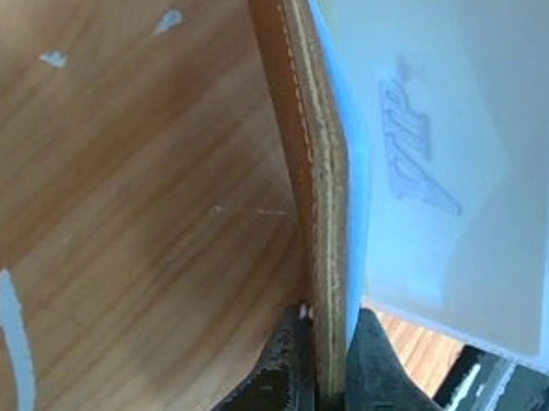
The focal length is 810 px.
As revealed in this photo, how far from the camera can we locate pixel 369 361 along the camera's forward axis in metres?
0.111

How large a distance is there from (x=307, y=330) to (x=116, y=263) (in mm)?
49

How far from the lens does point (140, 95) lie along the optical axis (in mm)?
160

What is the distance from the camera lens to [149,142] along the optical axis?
163 millimetres

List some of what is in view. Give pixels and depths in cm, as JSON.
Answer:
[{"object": "pale card marked VIP", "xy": [449, 149], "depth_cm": 13.6}]

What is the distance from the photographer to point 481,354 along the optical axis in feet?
0.836

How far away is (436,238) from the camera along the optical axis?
0.148 meters

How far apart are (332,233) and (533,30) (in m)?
0.046

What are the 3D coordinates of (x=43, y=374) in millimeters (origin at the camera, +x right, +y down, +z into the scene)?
(-42, 31, 151)

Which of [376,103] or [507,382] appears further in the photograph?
[507,382]

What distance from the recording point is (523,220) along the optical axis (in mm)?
138

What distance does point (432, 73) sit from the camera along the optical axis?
0.427 feet

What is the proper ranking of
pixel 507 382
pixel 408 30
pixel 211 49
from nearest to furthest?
pixel 408 30 → pixel 211 49 → pixel 507 382

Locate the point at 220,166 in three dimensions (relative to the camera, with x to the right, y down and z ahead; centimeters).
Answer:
(-1.1, -0.8, 17.5)

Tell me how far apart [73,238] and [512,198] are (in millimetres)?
80

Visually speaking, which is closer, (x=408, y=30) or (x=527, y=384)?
(x=408, y=30)

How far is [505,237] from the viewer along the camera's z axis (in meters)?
0.141

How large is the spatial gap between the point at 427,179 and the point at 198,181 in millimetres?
52
